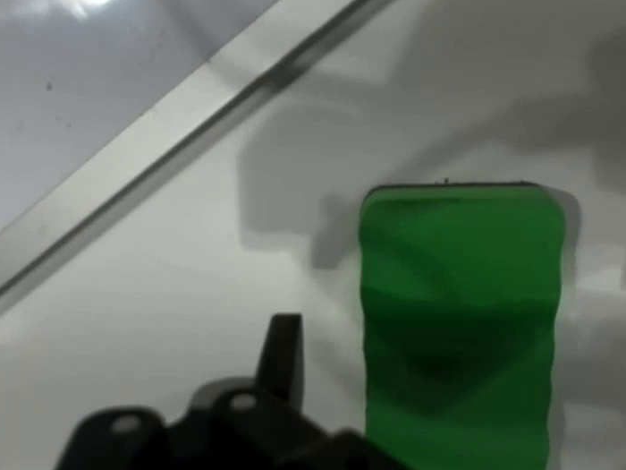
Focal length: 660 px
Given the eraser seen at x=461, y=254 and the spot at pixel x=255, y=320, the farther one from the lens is the spot at pixel x=255, y=320.
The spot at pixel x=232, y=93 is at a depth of eighteen centimetres.
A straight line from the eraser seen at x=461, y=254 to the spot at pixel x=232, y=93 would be eight centimetres long.
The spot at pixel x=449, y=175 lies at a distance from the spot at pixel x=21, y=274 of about thirteen centimetres.
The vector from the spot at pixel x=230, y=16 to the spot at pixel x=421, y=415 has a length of twelve centimetres.
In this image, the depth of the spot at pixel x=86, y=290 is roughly twenty-one centimetres.
